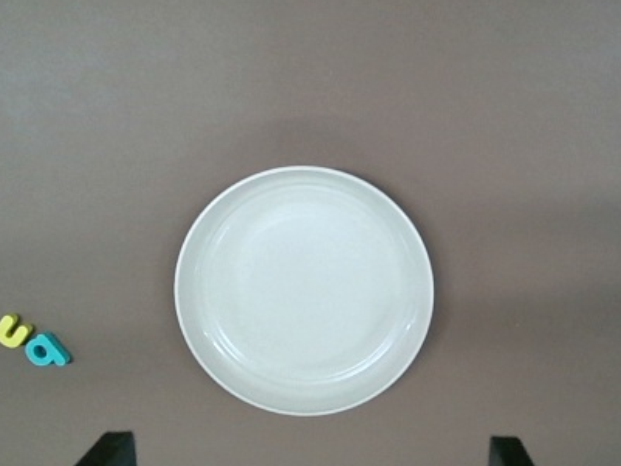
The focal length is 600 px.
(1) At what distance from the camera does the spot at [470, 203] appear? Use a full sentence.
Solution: The distance from the camera to the spot at [470, 203] is 46.3 cm.
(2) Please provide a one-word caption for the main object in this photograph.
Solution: Plate
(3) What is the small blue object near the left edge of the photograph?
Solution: A letter-shaped piece
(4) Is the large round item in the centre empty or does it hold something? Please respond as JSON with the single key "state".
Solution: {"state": "empty"}
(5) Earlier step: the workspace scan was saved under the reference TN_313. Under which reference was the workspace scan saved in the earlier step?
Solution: TN_313
